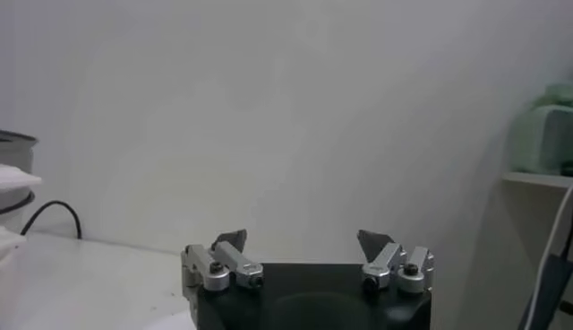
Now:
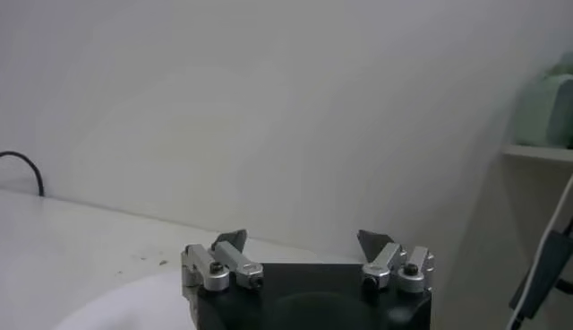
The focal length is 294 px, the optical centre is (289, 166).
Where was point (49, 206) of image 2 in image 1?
[86, 248]
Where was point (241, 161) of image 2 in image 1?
[257, 199]
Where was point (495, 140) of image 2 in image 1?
[493, 167]
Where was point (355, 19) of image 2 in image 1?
[353, 67]
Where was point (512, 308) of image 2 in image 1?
[521, 329]
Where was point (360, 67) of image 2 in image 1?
[360, 109]
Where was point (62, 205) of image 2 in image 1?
[97, 247]
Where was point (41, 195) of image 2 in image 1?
[79, 238]
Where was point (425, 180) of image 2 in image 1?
[430, 208]
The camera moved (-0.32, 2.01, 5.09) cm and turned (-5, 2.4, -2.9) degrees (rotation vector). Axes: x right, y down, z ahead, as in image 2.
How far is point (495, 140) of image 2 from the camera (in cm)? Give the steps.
Same point in image 1: (493, 167)
Lens distortion: small
Without the rotation = (493, 167) rotated by (5, -2.4, 2.9) degrees = (476, 151)
Disparity in x = 476 - 495 = -19 px
Pixels from centre = 476 - 289 = 187 px
Depth = (focal length * move right - pixels from centre * move ahead) / disparity = (294 * (-0.32) - 187 * 5.09) / (-19) = (-94.08 - 951.83) / (-19) = -1045.91 / (-19) = 55.0 cm
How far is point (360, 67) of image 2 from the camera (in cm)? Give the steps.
Same point in image 1: (360, 109)
Lens distortion: small
Without the rotation = (360, 109) rotated by (5, -2.4, 2.9) degrees = (352, 86)
Disparity in y = 86 - 67 = 19 px
Pixels from centre = 86 - 166 = -80 px
Depth = (focal length * move down - pixels from centre * move ahead) / disparity = (294 * 2.01 - (-80) * 5.09) / 19 = (590.94 - (-407.2)) / 19 = 998.14 / 19 = 52.5 cm
